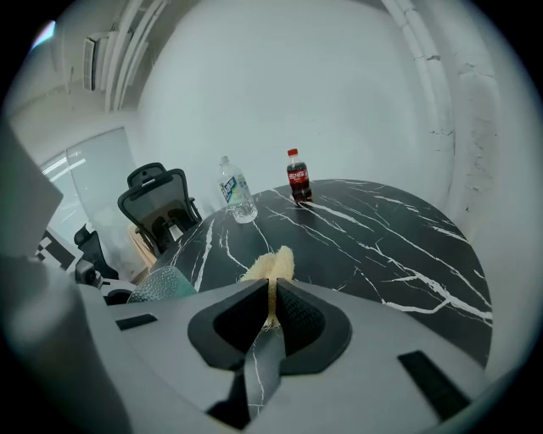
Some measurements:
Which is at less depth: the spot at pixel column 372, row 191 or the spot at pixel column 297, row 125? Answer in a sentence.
Measured from the camera, the closer of the spot at pixel column 372, row 191 and the spot at pixel column 297, row 125 is the spot at pixel column 372, row 191.
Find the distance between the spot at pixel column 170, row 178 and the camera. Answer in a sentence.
The spot at pixel column 170, row 178 lies at roughly 763 millimeters from the camera.
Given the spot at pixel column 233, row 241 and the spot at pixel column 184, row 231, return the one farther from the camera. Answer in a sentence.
Between the spot at pixel column 233, row 241 and the spot at pixel column 184, row 231, the one lying at greater depth is the spot at pixel column 184, row 231.
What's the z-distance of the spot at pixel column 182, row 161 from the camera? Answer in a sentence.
Along the camera's viewing axis, the spot at pixel column 182, row 161 is 1164 millimeters out.
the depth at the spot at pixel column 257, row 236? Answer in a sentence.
The range from the camera to the spot at pixel column 257, row 236 is 297 millimeters.
